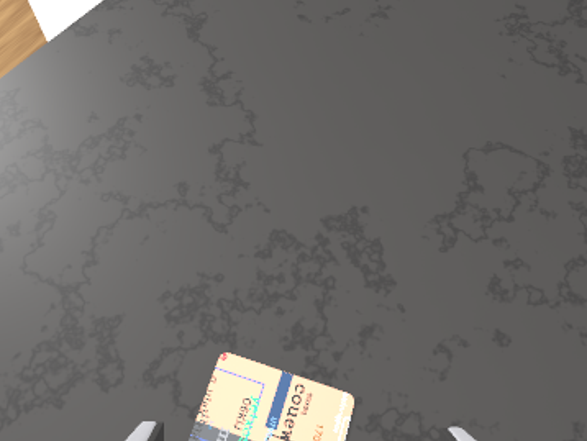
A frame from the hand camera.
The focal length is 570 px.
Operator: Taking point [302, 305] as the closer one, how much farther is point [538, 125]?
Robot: 1.8 in
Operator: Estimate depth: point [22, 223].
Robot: 9.5 in
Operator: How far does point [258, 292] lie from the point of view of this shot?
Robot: 9.2 in
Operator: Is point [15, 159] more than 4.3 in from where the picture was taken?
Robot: yes
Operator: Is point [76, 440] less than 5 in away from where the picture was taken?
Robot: no
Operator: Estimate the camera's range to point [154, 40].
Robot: 11.5 in
